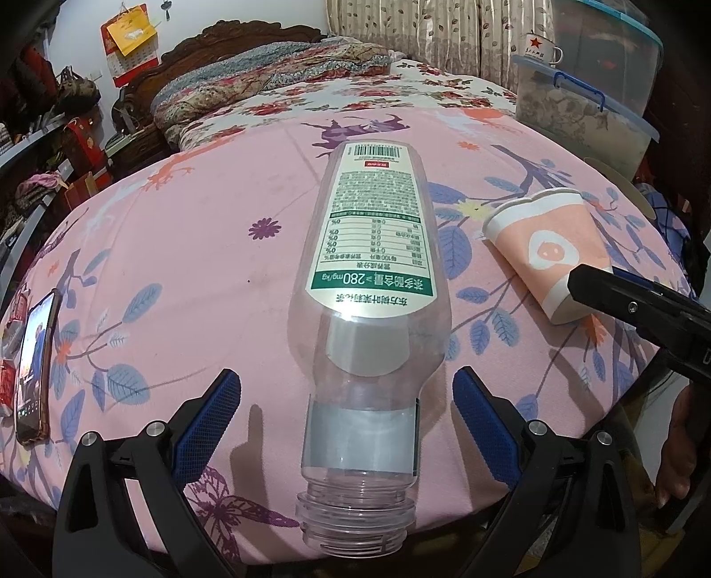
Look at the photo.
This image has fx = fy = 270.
* **depth of the pink floral tabletop at [186, 249]:** 19.7 centimeters.
* **depth to the point at [219, 362]:** 13.9 centimeters.
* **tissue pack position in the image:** Not visible.
* **cup (x, y):** [547, 249]
* **pixel of the bed:** [284, 85]
